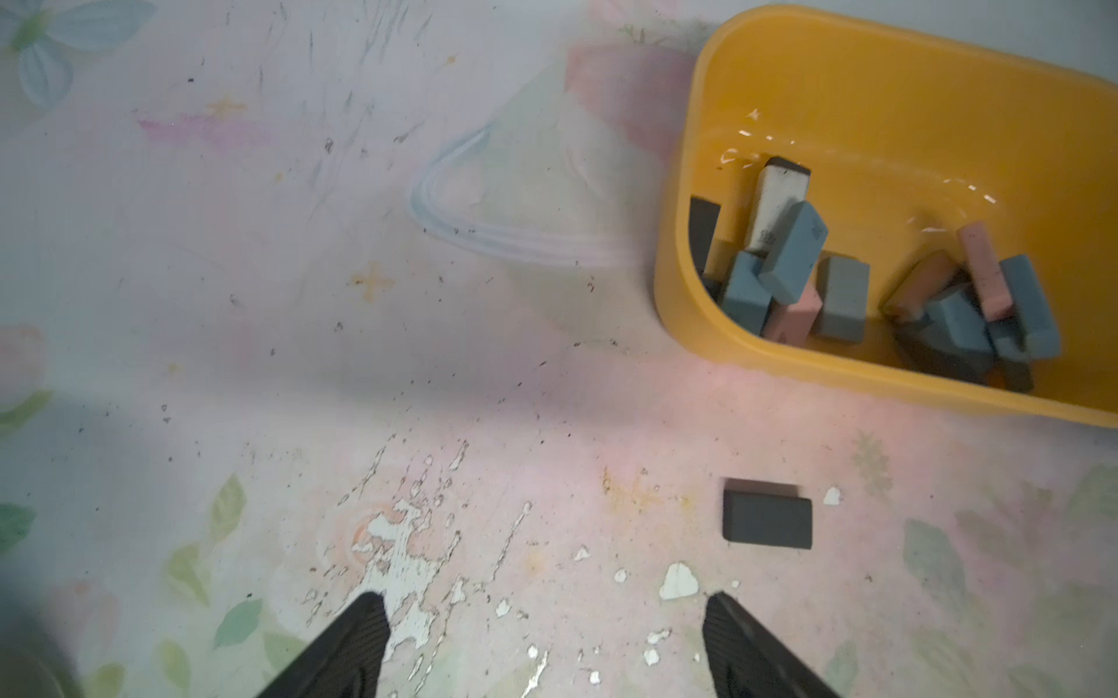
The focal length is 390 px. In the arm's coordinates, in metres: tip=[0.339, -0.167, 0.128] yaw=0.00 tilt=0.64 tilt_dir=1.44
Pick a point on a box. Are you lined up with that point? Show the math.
Box: pixel (906, 121)
Spot straight below the gripper: (529, 504)
Offset right in the image: about 0.211 m
Offset up in the image: about 0.198 m
Image right, in the arm's axes = (cos(yaw), sin(yaw)) = (cos(0.00), sin(0.00)) = (1.000, 0.000)
Image up, in the arm's axes = (-sin(yaw), cos(yaw)) = (0.000, 1.000)
Move = offset right * image right + offset up * image up = 0.211 * (1.000, 0.000) + 0.198 * (0.000, 1.000) = (0.211, 0.198) m
Goal = tip + move = (0.339, -0.167) + (0.211, 0.198) = (0.550, 0.031) m
Length of the move = sqrt(0.211^2 + 0.198^2) = 0.289 m
Lined up (within 0.02 m)? 0.289 >= 0.02, so no
